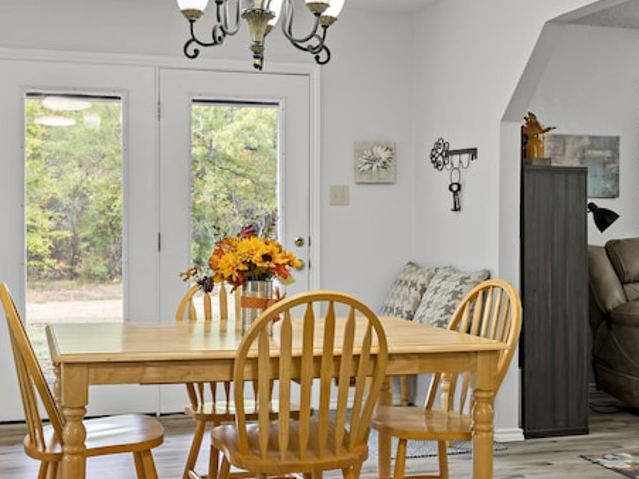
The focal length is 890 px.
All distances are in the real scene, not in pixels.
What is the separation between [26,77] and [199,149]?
1021 mm

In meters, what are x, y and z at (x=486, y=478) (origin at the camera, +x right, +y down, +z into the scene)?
(0.54, 0.77, 2.91)

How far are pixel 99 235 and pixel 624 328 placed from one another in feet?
9.96

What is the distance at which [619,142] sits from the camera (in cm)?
592

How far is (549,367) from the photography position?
183 inches

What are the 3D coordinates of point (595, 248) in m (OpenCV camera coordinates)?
(1.68, 0.05, 5.50)

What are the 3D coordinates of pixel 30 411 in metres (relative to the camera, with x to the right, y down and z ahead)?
(-0.87, 0.52, 2.65)

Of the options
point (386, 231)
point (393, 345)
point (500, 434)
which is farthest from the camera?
point (386, 231)

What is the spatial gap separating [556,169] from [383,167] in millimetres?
1119

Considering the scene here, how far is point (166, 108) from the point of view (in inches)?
195

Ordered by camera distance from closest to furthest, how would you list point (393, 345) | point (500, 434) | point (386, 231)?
point (393, 345), point (500, 434), point (386, 231)

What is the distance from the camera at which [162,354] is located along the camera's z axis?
101 inches

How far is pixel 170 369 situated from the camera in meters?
2.58

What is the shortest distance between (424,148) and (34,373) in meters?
3.33

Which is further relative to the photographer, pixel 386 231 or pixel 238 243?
pixel 386 231

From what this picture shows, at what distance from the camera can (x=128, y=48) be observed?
4.90 m

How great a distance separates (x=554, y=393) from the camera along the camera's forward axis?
184 inches

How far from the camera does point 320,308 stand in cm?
523

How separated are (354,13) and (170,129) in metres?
1.33

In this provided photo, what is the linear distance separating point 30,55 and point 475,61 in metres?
2.40

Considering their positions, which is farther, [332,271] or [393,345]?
[332,271]

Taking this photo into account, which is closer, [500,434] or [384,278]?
[500,434]

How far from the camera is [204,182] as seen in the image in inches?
198
